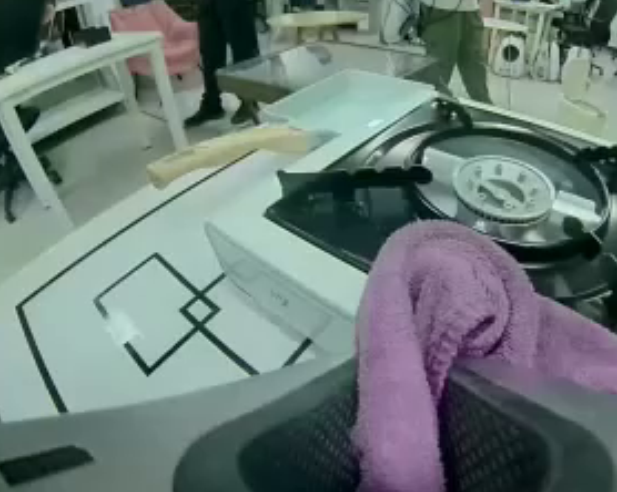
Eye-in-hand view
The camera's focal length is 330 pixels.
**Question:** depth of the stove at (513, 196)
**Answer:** About 7.1 in

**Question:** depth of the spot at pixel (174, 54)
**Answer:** About 113.9 in

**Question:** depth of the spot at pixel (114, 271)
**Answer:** About 11.7 in

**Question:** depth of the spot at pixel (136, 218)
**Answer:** About 13.8 in

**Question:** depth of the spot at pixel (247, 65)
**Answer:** About 46.3 in

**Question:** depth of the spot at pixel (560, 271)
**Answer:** About 5.8 in

